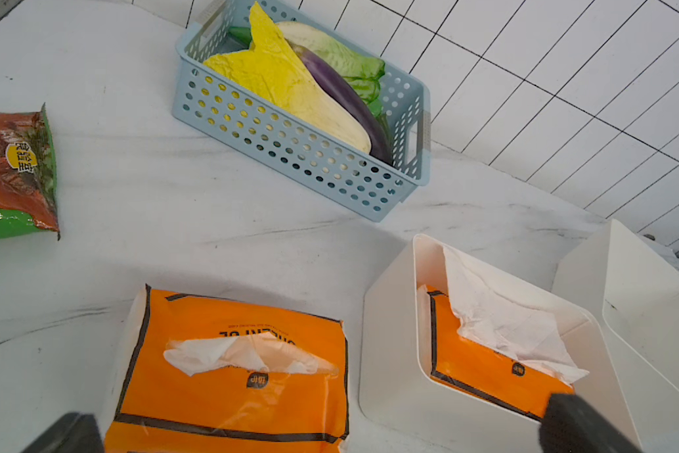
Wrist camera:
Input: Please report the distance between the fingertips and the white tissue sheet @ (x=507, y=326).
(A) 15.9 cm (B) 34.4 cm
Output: B
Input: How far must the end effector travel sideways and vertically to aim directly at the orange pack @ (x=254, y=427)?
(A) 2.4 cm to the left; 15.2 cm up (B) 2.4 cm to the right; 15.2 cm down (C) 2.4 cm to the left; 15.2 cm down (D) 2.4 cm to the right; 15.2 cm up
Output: C
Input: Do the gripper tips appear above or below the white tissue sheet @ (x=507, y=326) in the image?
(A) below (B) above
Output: A
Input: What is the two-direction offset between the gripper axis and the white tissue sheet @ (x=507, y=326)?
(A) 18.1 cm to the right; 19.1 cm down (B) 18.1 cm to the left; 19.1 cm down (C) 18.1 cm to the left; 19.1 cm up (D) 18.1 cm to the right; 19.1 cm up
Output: A
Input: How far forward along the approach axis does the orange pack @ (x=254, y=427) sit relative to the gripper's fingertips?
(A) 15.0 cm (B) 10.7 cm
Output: B
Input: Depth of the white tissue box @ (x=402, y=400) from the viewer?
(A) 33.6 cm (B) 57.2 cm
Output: A
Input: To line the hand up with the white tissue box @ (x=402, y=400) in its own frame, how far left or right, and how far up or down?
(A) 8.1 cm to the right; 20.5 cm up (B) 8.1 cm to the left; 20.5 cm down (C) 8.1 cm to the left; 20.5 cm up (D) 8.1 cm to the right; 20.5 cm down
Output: D
